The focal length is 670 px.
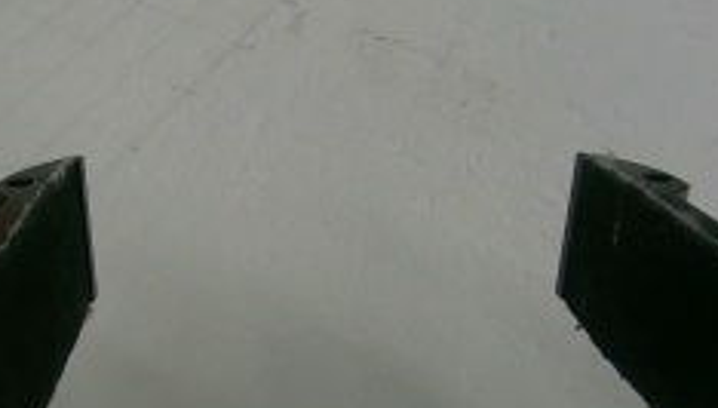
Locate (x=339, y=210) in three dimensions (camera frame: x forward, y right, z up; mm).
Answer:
(162, -5, -1)

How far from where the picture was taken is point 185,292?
147mm

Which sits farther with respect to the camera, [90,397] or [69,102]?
[69,102]

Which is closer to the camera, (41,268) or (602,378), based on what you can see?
(41,268)

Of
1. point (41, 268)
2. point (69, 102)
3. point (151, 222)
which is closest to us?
point (41, 268)

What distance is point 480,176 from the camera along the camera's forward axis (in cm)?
17.0

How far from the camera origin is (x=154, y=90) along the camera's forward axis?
0.182 meters

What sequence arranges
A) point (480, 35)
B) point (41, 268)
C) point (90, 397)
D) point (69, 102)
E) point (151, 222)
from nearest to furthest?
point (41, 268), point (90, 397), point (151, 222), point (69, 102), point (480, 35)

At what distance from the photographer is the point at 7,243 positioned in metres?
0.072

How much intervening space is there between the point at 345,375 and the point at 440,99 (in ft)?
0.270

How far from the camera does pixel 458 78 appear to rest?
7.48 inches

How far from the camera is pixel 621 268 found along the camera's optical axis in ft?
0.308

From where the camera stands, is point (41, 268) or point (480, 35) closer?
point (41, 268)

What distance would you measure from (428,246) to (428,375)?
1.20 inches

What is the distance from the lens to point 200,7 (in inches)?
8.01

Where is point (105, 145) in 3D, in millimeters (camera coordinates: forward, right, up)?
(169, -67, 15)

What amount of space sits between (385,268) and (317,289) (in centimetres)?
1.6

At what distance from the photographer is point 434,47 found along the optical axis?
197 millimetres

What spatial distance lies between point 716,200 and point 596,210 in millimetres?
88

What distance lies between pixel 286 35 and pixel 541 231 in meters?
0.092

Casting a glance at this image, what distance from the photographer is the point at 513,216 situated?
0.539 feet

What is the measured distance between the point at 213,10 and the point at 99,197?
2.99 inches

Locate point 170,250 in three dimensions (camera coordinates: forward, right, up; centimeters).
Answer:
(15.3, -4.4, -1.1)
